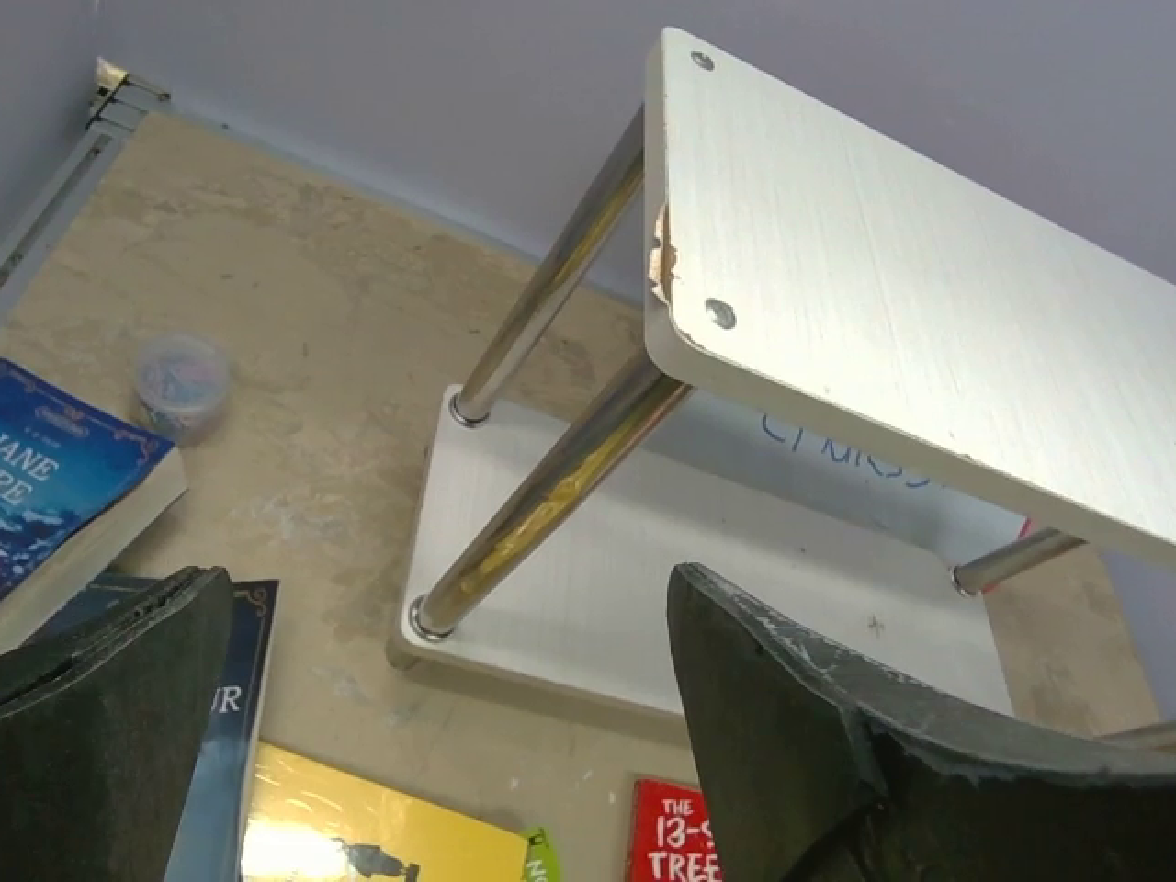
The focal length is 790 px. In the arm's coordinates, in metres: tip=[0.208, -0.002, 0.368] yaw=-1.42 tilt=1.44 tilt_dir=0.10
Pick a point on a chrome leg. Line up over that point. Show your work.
Chrome leg: pixel (640, 395)
Where the gripper would land: (240, 824)
Gap right in the picture ≈ 0.087 m
Gap up in the picture ≈ 0.108 m
Picture right, in the arm's axes = (cos(yaw), sin(yaw)) = (cos(-1.42), sin(-1.42)) = (0.150, -0.989)
Picture up, in the arm's axes = (-sin(yaw), cos(yaw)) = (0.989, 0.150)
Move = gap right × picture right + gap up × picture up = 0.087 × (0.150, -0.989) + 0.108 × (0.989, 0.150) = (0.120, -0.070) m
Target = tip + move = (0.208, -0.002) + (0.120, -0.070) = (0.328, -0.072) m
Length of the move = √(0.120² + (-0.070)²) = 0.139 m
Lined up before moving (within 0.02 m)? 0.139 ≥ 0.02, so no
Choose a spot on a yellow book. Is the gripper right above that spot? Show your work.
Yellow book: pixel (337, 827)
Where the gripper would land: (240, 824)
Gap right in the picture ≈ 0.055 m
Gap up in the picture ≈ 0.007 m
Picture right, in the arm's axes = (cos(yaw), sin(yaw)) = (cos(-1.42), sin(-1.42)) = (0.150, -0.989)
Picture up, in the arm's axes = (-sin(yaw), cos(yaw)) = (0.989, 0.150)
Move = gap right × picture right + gap up × picture up = 0.055 × (0.150, -0.989) + 0.007 × (0.989, 0.150) = (0.015, -0.053) m
Target = tip + move = (0.208, -0.002) + (0.015, -0.053) = (0.223, -0.055) m
Length of the move = √(0.015² + (-0.053)²) = 0.055 m
Lined up (within 0.02 m)? 0.055 ≥ 0.02, so no
